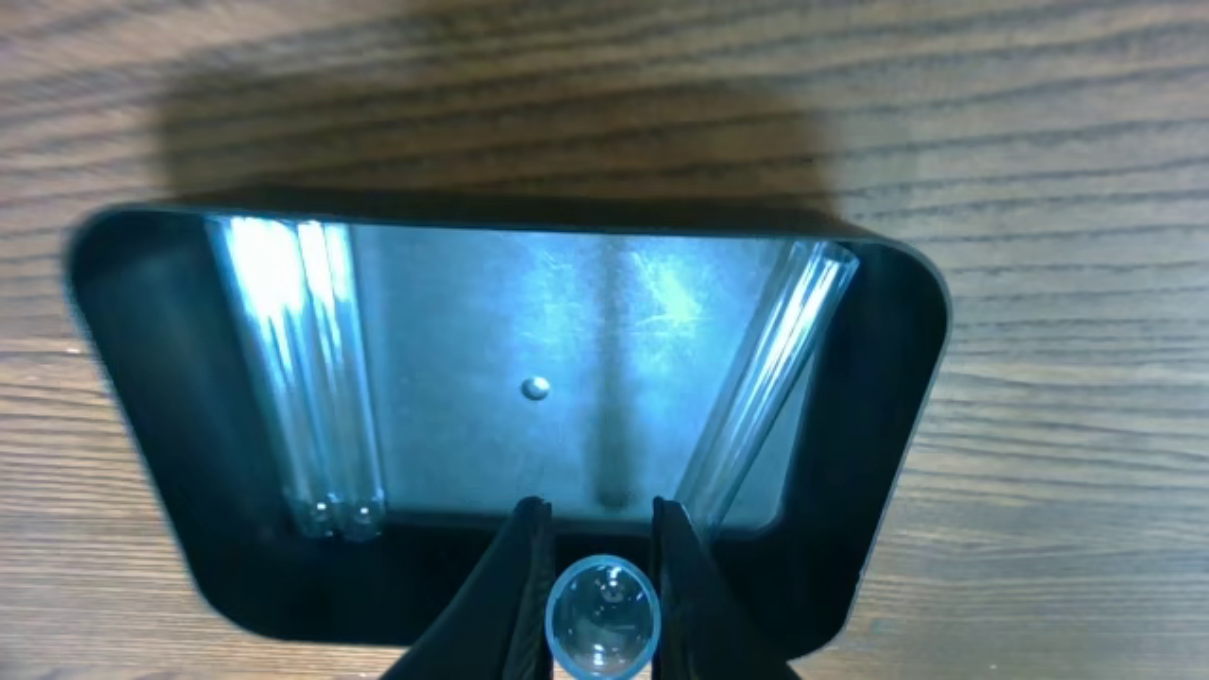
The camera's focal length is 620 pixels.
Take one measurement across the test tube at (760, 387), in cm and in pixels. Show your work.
True size: about 1.8 cm
Edge pixels: (732, 373), (786, 400)
Size in the image = sqrt((786 - 732)^2 + (400 - 373)^2) = 60 px
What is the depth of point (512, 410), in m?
0.187
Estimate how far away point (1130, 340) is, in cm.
17.4
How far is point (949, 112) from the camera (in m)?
0.147
